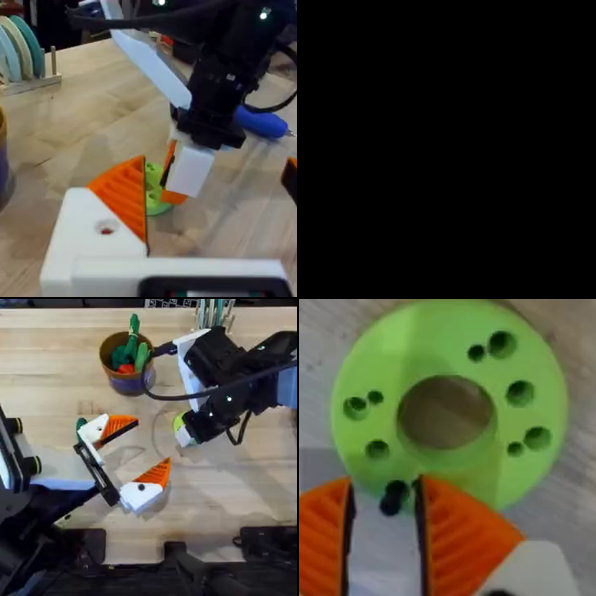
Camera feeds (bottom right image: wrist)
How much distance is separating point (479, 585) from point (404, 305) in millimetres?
99

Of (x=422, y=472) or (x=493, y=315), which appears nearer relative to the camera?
(x=493, y=315)

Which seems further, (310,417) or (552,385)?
(310,417)

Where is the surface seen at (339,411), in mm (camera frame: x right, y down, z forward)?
(-43, -14, 198)

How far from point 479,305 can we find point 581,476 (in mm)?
91

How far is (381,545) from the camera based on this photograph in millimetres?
238

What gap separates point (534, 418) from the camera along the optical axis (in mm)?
194

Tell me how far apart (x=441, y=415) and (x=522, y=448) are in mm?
35

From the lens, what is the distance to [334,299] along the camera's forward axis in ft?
0.636

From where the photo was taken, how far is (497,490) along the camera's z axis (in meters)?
0.218

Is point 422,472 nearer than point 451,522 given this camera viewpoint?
No

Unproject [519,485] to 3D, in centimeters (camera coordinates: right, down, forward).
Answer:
(2.9, 1.7, 22.0)

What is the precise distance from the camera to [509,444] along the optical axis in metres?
0.213

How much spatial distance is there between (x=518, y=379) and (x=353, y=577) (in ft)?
0.417

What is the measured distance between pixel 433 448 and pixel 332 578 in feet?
0.275

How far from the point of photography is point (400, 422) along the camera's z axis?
0.691ft

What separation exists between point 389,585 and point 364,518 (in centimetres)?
4.0

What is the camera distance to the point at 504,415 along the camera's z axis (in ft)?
0.637

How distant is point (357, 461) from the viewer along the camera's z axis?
7.64 inches

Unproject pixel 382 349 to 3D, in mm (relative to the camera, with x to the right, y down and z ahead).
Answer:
(-26, -39, 200)

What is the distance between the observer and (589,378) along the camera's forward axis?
21.0 cm
